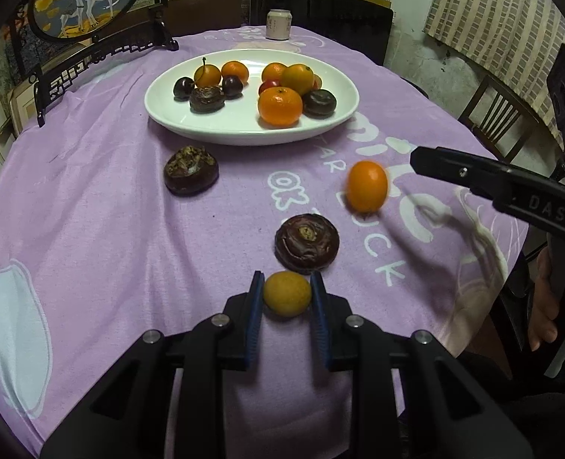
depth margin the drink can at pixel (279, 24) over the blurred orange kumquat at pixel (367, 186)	0.25 m
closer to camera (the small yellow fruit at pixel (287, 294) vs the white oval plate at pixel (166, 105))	the small yellow fruit
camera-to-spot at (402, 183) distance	0.20 m
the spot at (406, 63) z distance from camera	1.12 m
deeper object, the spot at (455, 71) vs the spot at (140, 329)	the spot at (455, 71)
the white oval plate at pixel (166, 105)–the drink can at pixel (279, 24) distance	0.44 m
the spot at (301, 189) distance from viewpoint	0.19 m
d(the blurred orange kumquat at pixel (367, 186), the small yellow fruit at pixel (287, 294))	0.10 m
